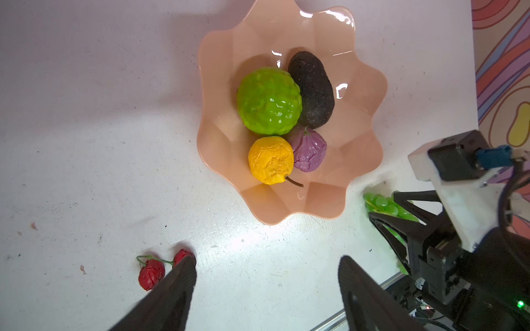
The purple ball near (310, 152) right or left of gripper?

right

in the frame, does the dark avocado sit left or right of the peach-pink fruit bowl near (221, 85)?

right

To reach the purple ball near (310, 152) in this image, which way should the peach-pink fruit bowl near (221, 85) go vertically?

down

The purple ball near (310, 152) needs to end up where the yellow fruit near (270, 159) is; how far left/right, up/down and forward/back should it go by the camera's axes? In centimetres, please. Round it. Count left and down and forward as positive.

5, 1, -3

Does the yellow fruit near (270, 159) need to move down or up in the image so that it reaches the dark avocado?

up

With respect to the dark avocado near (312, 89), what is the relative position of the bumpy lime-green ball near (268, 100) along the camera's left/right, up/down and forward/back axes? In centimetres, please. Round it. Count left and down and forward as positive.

5, 2, -3

